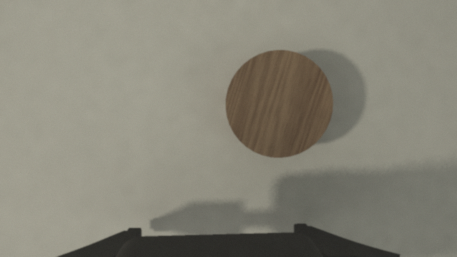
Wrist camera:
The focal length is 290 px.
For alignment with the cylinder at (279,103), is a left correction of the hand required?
no

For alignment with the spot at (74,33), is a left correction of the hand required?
yes

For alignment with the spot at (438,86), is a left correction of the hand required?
no

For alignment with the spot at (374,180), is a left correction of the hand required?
no

